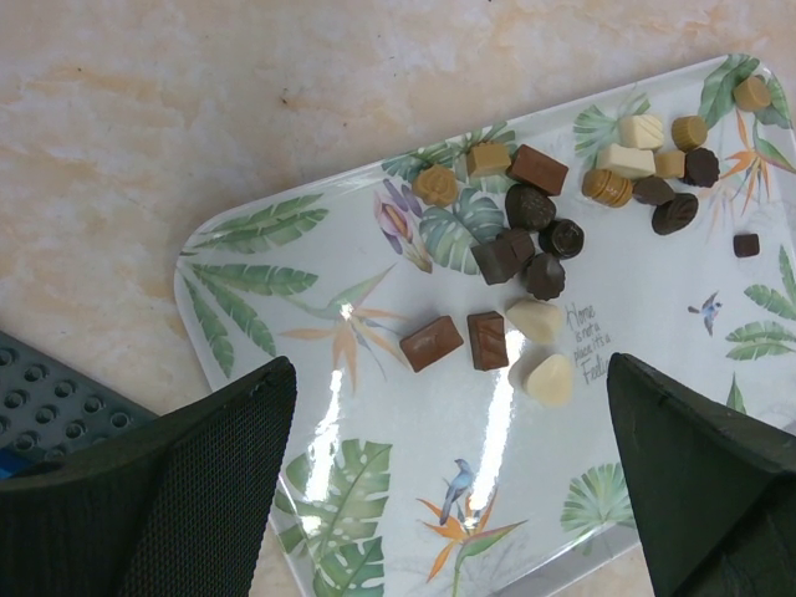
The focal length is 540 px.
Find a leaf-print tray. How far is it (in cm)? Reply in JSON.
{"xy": [320, 270], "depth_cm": 32.3}
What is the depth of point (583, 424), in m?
0.377
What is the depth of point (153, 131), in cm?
29.8
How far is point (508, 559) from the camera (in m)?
0.368
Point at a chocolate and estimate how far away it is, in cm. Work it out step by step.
Position in the image: (433, 341)
Endpoints: (407, 358), (456, 328)
Apparent size = √((456 - 407)² + (358 - 328)²) = 57 px
True size ≈ 3.5 cm
Depth = focal length × true size / apparent size = 540 × 3.5 / 57 = 33.2 cm
